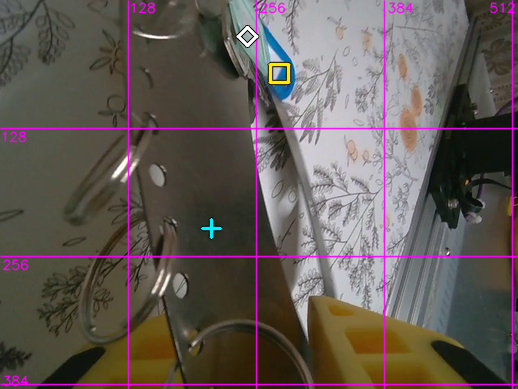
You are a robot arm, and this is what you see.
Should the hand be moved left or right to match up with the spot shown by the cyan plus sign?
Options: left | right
left
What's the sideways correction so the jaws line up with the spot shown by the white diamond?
left 0.3 inches
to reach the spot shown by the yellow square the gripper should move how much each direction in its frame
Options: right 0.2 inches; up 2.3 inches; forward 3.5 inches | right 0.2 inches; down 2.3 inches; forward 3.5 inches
right 0.2 inches; up 2.3 inches; forward 3.5 inches
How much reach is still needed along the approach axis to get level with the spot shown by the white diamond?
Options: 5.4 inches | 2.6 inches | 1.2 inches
2.6 inches
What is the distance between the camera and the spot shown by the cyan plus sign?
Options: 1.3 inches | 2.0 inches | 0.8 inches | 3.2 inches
3.2 inches
